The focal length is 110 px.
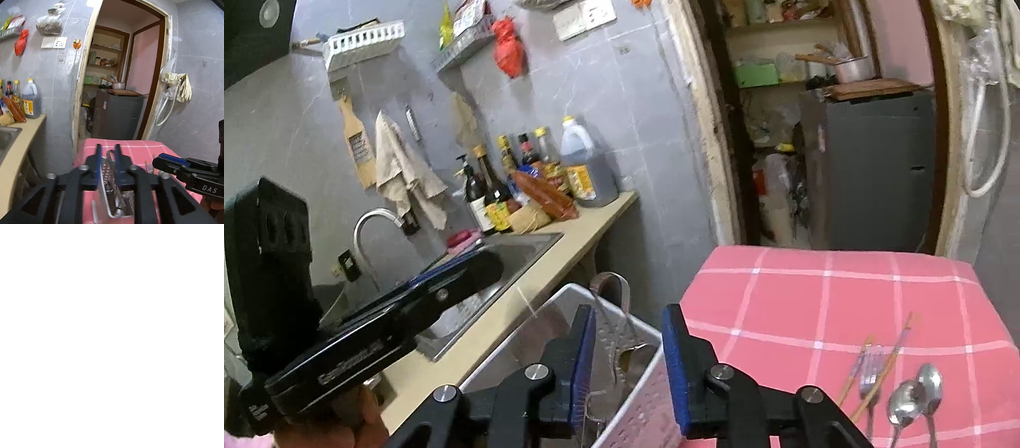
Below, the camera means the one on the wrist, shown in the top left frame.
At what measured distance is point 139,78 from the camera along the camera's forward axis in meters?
1.524

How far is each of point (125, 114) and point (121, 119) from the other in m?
0.086

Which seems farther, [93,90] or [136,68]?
[93,90]

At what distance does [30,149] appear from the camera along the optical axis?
0.675 m

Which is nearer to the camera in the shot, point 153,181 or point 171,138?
point 153,181

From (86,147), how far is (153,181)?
16.12 inches

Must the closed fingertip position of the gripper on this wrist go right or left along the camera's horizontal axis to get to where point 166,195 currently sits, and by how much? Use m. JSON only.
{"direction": "right", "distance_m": 0.043}

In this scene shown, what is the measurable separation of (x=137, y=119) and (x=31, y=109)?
123.4 cm

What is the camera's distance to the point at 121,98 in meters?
1.231

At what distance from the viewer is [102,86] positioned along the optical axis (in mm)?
1909

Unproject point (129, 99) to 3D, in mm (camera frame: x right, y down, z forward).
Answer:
(215, -157, 1277)

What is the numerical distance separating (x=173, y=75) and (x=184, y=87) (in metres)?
0.144

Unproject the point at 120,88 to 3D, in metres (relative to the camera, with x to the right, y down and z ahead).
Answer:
(0.118, -0.349, 1.523)

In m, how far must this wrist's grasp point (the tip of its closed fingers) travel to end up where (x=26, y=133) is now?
0.503

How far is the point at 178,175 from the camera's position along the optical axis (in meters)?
0.104

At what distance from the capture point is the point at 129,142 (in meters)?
0.520

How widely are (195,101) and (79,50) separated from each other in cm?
94.9

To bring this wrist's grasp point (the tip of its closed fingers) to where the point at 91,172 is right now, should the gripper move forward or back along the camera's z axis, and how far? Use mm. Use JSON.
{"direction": "back", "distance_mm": 50}

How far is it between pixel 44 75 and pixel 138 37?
5.628 ft

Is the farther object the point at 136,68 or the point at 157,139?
the point at 136,68

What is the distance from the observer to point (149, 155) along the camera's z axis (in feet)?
1.460

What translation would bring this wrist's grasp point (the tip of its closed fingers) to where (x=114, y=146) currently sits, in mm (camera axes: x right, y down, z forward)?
(15, 111, 336)

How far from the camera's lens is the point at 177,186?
2.07 inches

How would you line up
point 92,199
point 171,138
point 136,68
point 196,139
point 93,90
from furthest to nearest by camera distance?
point 93,90 → point 136,68 → point 171,138 → point 196,139 → point 92,199

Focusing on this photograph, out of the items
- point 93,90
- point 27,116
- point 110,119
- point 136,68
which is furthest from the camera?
point 93,90

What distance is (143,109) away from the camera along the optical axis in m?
1.362

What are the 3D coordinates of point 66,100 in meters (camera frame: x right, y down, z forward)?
(-0.312, -0.083, 0.681)
